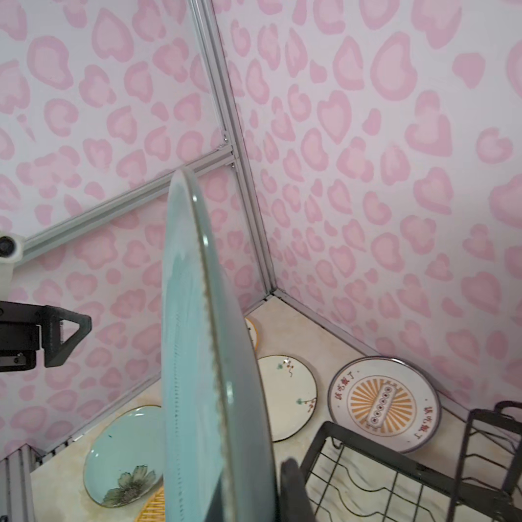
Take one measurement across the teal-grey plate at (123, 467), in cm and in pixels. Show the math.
Physical span ≈ 17.5 cm
Edge pixels: (123, 414), (124, 504)
Span in the image = √((124 - 123)² + (504 - 414)²) = 90 px
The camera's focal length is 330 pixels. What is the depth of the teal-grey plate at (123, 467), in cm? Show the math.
Depth = focal length · physical span / span in the image = 330 · 17.5 / 90 = 64.2 cm
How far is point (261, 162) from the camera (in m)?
0.769
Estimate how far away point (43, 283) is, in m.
0.682
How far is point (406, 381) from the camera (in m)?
0.648
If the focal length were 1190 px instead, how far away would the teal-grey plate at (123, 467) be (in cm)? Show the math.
Depth = focal length · physical span / span in the image = 1190 · 17.5 / 90 = 231.4 cm
